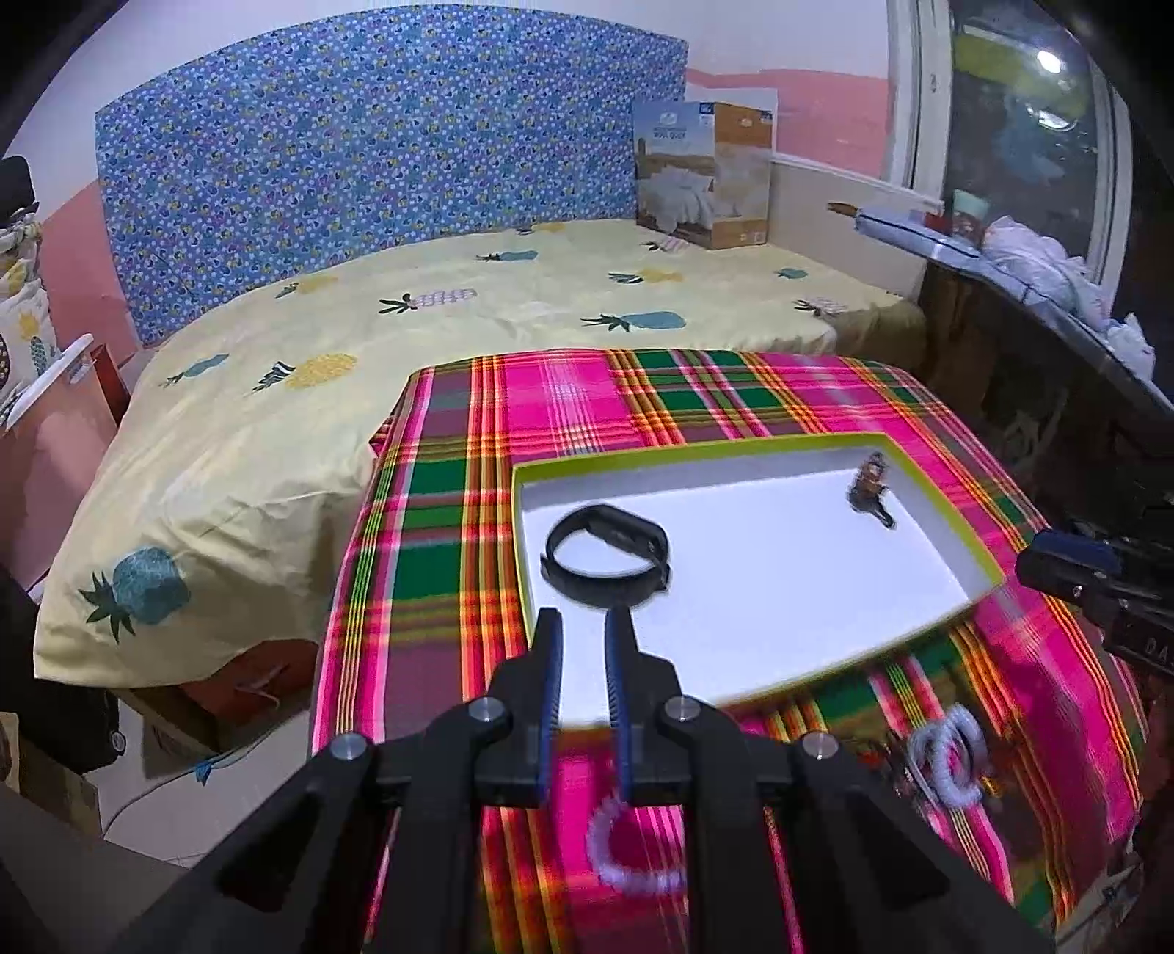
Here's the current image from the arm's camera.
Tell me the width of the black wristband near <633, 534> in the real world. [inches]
Roughly 2.6 inches.
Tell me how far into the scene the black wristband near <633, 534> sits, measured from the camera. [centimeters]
That's 23.5 centimeters.
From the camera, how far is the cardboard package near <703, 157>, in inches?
The depth is 41.0 inches.
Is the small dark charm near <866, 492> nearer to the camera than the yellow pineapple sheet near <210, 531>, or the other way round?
That's the small dark charm.
